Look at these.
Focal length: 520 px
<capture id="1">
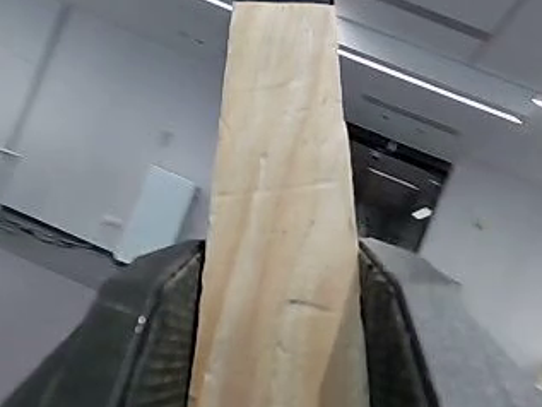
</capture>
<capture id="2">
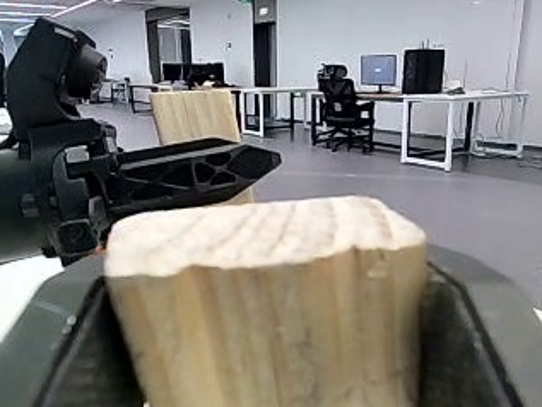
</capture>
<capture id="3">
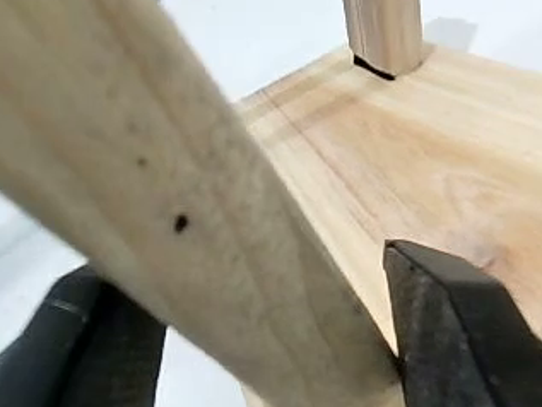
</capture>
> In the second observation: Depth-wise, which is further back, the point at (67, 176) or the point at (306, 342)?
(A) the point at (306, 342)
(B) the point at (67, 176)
B
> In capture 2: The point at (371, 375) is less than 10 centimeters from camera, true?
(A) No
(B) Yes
B
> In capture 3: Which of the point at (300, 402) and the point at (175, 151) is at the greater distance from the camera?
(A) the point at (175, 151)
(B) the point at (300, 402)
B
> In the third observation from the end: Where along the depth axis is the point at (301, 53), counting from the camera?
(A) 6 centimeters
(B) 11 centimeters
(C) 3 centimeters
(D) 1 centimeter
B
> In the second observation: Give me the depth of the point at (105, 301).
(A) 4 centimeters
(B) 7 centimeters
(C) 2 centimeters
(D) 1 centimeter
B
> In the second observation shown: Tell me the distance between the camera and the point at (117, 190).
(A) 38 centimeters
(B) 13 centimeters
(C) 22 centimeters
C
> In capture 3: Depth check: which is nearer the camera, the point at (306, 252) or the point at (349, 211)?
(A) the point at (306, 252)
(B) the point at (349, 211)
A
